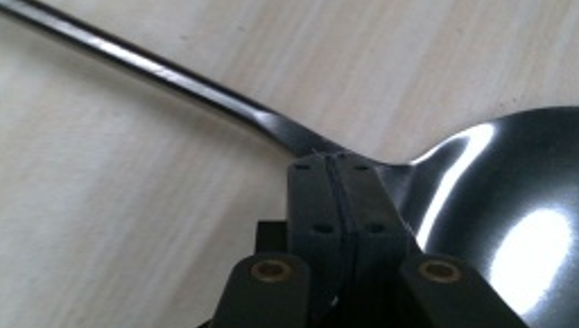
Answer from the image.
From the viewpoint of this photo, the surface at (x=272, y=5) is 0.132 meters away.
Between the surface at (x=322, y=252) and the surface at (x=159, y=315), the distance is 0.054 meters.
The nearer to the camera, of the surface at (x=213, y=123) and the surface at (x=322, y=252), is the surface at (x=322, y=252).
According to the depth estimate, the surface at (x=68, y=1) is 0.131 meters from the camera.
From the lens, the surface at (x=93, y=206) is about 0.118 meters away.
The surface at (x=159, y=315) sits 0.111 meters from the camera.
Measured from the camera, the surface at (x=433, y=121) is 0.126 meters away.
